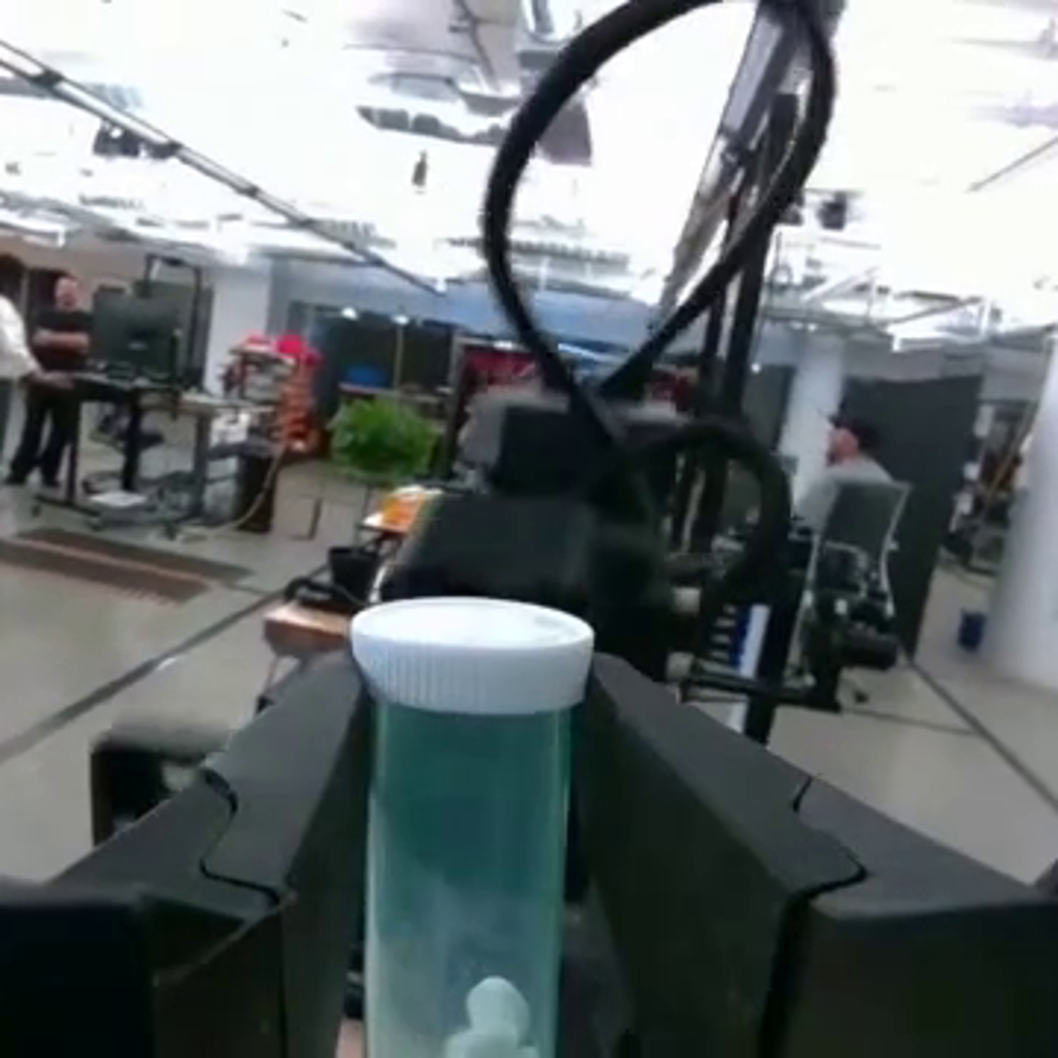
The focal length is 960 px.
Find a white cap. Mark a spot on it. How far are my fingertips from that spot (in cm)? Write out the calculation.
Where the fingertips would meet: pixel (488, 703), depth ≈ 11.0 cm
White cap: pixel (456, 656), depth ≈ 9.6 cm
Forward = object depth - fingertip depth = 9.6 - 11.0 = -1.4 cm
Right of the fingertips ≈ -0.4 cm
Down from the fingertips ≈ -0.7 cm
Total distance = √(forward² + right² + down²) = √((-1.4)² + (-0.4)² + (-0.7)²) = 1.6 cm
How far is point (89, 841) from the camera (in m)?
2.436
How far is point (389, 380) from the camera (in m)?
5.598
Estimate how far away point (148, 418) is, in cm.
598.8
